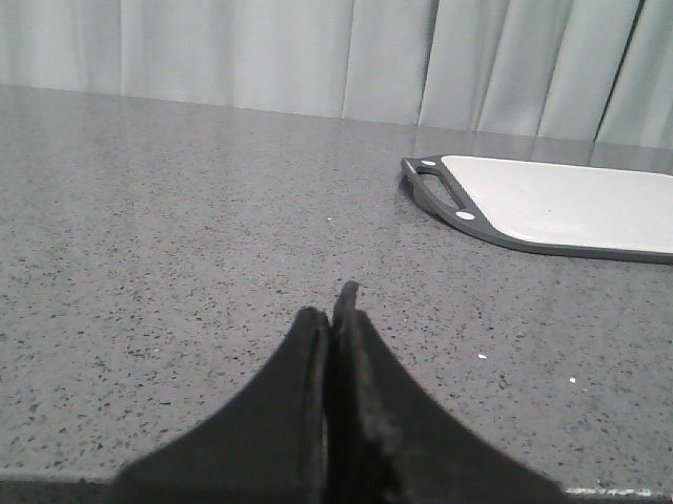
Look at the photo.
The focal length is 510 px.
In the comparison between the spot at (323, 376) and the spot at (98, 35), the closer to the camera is the spot at (323, 376).
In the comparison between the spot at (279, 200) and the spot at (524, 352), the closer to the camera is the spot at (524, 352).
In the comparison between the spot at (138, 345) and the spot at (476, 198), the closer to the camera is the spot at (138, 345).
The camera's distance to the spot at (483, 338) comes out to 28 centimetres.
